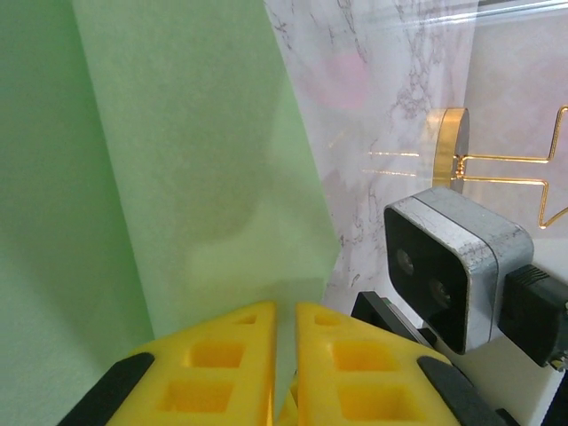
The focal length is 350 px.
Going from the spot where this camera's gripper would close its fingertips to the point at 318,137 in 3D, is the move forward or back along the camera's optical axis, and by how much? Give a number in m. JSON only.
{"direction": "forward", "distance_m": 0.066}

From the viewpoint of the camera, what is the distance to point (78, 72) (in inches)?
2.78

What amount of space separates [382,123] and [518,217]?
46.2cm

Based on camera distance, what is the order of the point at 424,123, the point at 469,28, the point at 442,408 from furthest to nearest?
the point at 469,28, the point at 424,123, the point at 442,408

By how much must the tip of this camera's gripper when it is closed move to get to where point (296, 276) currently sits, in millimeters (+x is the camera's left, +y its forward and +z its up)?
(-3, 8, 10)

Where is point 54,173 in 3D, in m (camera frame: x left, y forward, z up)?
(0.046, 0.069, 0.008)

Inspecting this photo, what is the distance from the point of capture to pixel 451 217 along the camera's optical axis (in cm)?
10.7

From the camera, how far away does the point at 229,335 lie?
71mm

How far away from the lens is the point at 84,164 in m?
0.074

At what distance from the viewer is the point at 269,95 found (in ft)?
0.277

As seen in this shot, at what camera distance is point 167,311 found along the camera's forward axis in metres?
0.080

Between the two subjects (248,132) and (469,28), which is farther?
(469,28)

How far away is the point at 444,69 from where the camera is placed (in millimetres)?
394

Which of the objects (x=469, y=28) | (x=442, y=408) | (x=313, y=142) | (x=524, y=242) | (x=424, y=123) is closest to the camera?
(x=442, y=408)

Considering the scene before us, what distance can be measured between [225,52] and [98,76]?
26mm

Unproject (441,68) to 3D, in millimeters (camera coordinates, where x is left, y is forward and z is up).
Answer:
(-175, 380, 157)

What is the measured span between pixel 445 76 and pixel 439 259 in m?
0.371

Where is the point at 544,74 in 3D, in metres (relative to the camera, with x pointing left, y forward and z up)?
(-0.424, 0.557, 0.221)

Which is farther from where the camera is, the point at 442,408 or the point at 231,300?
the point at 231,300

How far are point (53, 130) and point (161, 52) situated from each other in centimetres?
2.7

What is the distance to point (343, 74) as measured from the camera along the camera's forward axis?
0.573 feet

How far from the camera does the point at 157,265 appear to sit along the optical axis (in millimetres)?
76

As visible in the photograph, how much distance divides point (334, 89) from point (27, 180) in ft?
0.447

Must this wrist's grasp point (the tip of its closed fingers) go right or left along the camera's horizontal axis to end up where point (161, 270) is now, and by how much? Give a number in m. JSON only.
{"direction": "left", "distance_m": 0.028}

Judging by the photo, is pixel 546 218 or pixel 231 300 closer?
pixel 231 300

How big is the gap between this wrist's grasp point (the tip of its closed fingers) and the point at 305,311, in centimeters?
1.5
